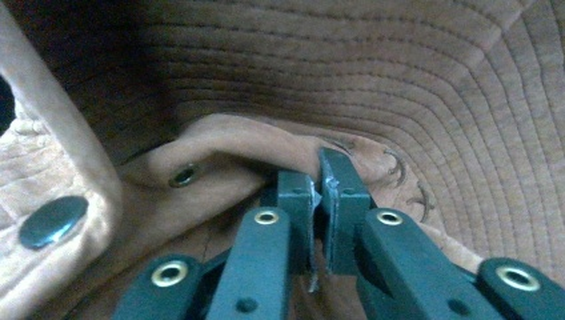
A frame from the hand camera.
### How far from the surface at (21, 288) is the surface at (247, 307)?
around 6.0cm

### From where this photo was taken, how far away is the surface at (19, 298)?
around 7.0cm

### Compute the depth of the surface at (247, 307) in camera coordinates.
around 5.2cm

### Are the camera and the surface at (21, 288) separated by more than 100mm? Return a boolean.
false

